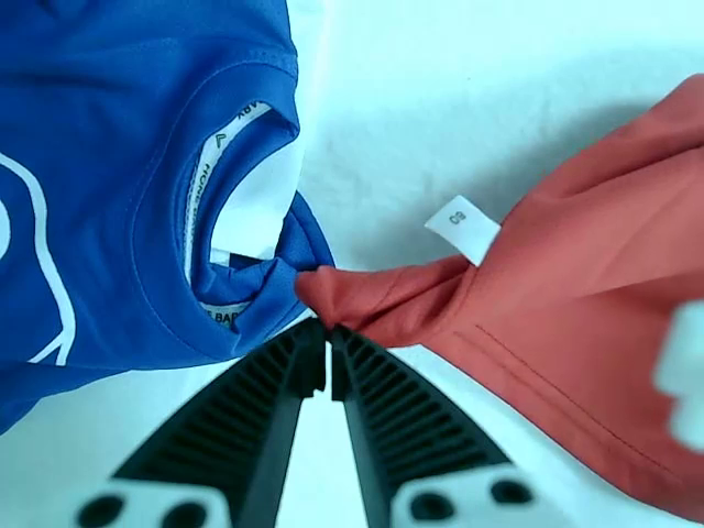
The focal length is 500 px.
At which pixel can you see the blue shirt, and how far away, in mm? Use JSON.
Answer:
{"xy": [111, 144], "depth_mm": 170}

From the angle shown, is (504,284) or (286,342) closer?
(286,342)

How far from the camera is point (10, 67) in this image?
0.16 meters

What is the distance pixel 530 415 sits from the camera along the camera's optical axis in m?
0.21

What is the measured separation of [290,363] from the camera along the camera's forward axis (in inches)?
4.43

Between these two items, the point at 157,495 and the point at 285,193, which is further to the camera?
the point at 285,193

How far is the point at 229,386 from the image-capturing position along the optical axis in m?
0.10

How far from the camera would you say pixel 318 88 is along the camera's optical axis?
0.19 m

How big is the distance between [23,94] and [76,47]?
2.5 cm

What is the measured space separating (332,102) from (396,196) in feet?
0.14

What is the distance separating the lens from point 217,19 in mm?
161

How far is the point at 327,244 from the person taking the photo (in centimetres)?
19.8

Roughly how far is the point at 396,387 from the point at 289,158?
10.7 cm

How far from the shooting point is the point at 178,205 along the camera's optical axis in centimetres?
15.8

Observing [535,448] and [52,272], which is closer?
[52,272]

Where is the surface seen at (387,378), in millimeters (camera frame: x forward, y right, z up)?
(107, 8, -25)

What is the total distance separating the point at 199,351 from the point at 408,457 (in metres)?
0.11

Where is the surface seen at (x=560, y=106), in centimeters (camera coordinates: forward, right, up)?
(19.4, 8.1, 6.2)

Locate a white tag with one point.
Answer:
[462, 228]
